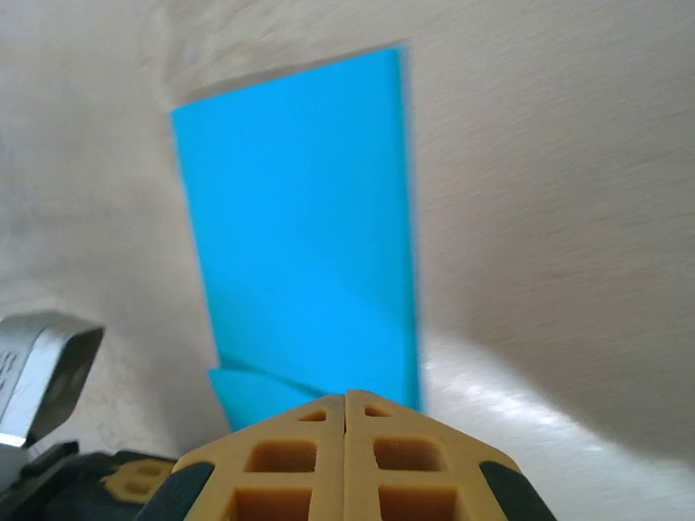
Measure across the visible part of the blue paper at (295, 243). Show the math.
Real size ~ 10.0 cm
Edge pixels: (286, 77), (303, 384)
Size in the image = sqrt((303 - 286)**2 + (384 - 77)**2) = 307 px
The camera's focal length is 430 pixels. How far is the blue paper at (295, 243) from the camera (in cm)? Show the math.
Depth = focal length * real size / size in the image = 430 * 10.0 / 307 = 14.0 cm
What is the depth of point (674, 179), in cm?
7.2
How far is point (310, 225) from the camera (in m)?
0.132
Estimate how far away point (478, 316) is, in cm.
10.1
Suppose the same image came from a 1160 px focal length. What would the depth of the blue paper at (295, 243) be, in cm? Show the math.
Depth = focal length * real size / size in the image = 1160 * 10.0 / 307 = 37.8 cm
